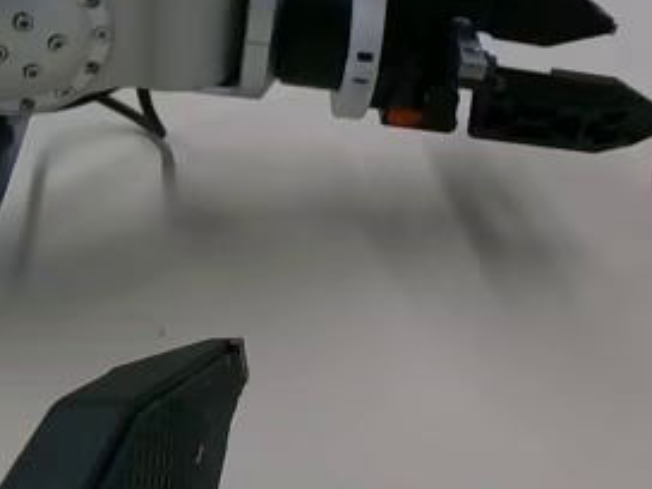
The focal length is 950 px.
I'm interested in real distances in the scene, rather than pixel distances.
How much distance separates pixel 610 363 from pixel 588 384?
0.048 ft

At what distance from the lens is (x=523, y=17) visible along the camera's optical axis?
1.213 feet

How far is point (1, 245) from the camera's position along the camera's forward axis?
0.374 metres

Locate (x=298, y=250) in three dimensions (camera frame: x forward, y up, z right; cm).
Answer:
(36.5, -0.2, -1.0)

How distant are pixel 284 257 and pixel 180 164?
0.296 ft

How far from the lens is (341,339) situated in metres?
0.320

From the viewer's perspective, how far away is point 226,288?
0.344 meters

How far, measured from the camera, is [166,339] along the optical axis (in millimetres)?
323

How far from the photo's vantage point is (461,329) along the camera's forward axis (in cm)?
32.2

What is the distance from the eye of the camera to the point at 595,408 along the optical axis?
288mm

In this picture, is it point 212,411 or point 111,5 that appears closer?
point 212,411

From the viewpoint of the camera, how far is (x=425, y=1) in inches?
13.02

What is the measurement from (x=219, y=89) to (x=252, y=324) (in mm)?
90

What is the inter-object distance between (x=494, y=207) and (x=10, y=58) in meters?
0.188

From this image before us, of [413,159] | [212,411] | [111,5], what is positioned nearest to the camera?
[212,411]

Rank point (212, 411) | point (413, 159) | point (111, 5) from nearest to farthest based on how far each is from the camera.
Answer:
point (212, 411) < point (111, 5) < point (413, 159)

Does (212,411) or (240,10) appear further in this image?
(240,10)

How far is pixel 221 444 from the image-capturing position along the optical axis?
0.097 meters

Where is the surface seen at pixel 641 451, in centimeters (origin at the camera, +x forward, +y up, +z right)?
(27.2, -6.2, 9.4)

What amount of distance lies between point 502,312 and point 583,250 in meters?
0.056

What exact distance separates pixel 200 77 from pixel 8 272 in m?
0.098

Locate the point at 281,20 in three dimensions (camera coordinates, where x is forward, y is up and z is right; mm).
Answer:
(340, 78, -15)

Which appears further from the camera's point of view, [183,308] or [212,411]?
[183,308]
